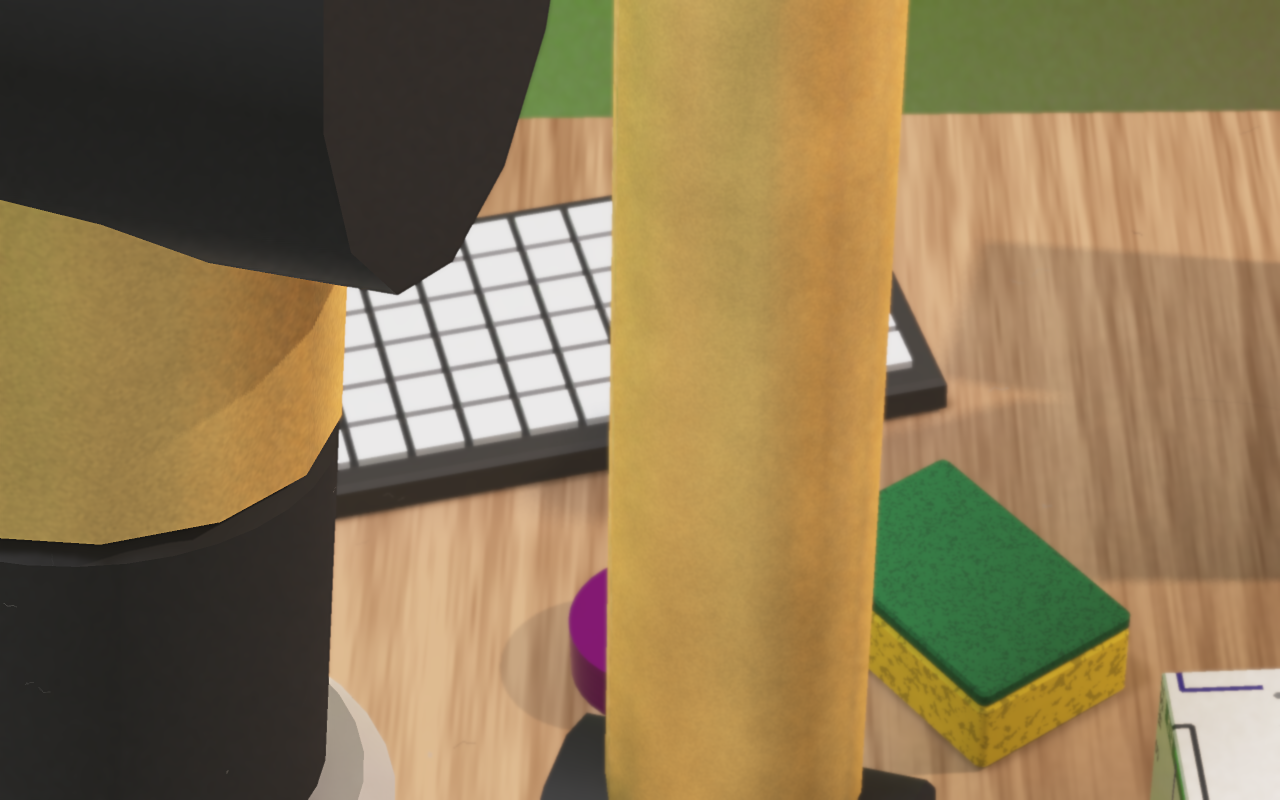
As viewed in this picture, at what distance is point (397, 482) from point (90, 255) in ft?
2.63

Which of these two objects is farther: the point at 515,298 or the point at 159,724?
the point at 515,298

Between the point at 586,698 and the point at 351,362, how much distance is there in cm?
16.5

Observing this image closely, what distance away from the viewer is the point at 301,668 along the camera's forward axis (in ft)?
1.47

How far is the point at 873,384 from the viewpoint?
0.85 metres

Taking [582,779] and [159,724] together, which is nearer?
[159,724]

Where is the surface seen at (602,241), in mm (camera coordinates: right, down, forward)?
(-13, -55, 1283)

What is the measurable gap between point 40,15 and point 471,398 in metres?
0.85

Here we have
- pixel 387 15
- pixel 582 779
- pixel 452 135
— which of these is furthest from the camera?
pixel 582 779

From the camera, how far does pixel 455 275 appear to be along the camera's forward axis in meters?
1.27

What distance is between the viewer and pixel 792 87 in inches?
30.93

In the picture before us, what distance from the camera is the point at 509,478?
1.21 m

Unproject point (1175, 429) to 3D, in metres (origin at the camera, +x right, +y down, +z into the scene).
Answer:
(0.177, 0.010, 1.227)

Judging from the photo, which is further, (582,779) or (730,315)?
(582,779)

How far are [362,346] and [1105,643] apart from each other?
11.11 inches

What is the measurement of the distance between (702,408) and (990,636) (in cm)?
30.0

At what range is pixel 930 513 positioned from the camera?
1.15 metres

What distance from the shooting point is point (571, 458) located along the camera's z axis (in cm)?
120.9

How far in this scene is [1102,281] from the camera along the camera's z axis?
1287mm

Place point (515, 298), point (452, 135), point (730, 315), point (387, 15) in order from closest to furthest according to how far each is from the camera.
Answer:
point (387, 15)
point (452, 135)
point (730, 315)
point (515, 298)

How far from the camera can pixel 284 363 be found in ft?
1.38

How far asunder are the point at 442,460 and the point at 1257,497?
0.27 meters

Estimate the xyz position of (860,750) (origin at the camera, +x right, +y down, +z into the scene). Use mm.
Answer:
(54, 87, 914)
